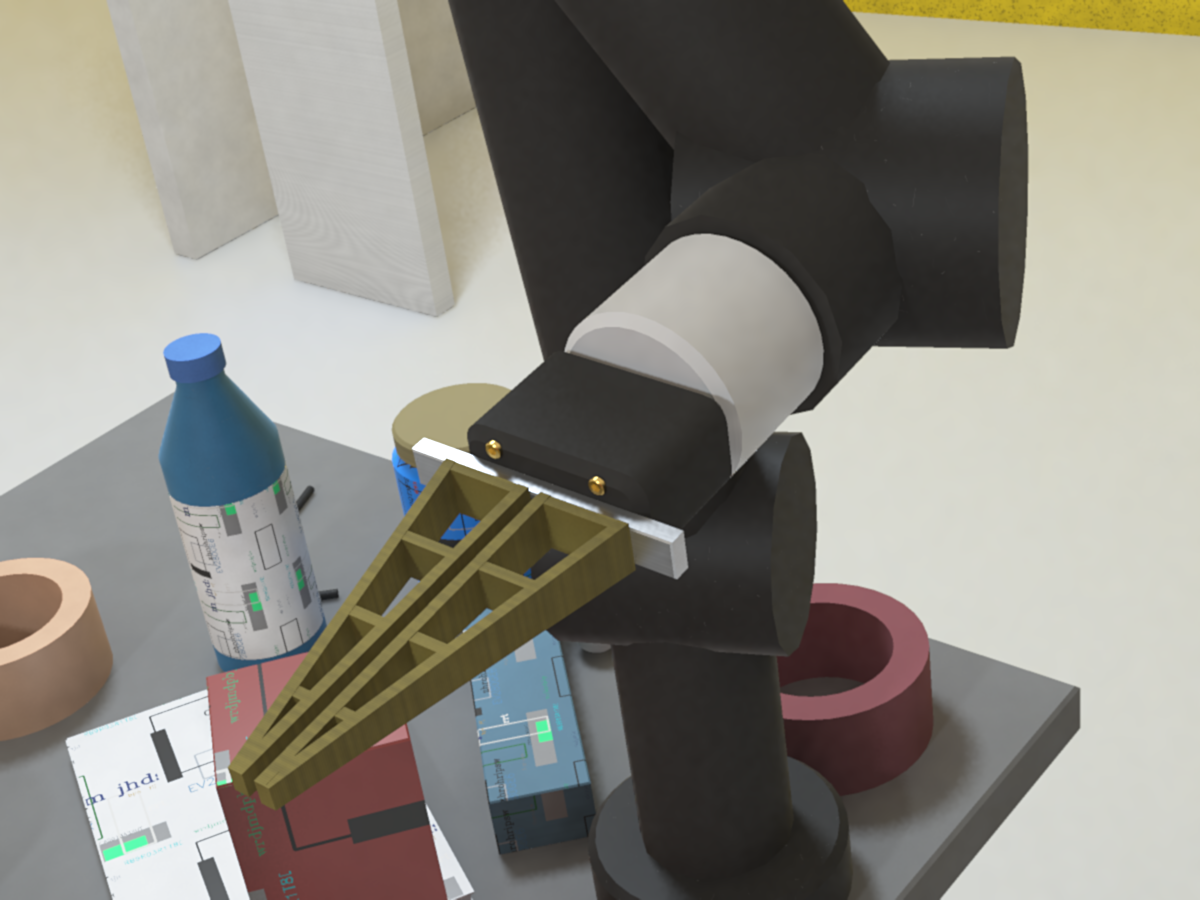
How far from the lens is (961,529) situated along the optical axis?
88.07 inches

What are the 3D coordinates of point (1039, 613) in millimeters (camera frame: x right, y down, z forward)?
(475, 177, 2082)

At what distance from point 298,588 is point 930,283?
566 millimetres

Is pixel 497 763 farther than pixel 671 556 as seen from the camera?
Yes

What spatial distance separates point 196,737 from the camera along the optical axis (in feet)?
3.313

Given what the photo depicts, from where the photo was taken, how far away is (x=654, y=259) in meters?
0.552

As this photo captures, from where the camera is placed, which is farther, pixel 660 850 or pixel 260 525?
pixel 260 525

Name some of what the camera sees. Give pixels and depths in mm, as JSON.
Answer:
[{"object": "box", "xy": [532, 748], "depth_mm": 933}]

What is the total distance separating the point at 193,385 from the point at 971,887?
102.7 cm

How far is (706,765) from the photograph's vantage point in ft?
2.643

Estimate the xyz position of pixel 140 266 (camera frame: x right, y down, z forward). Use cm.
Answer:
(-76.4, -30.5, 320.6)

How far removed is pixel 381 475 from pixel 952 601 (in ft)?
3.404

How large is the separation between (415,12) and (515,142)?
9.587 feet

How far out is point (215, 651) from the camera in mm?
1077

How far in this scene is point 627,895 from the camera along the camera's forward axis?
0.838 metres

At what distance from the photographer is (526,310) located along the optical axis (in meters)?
2.875

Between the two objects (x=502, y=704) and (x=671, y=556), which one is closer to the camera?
(x=671, y=556)

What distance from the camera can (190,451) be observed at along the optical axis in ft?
3.275
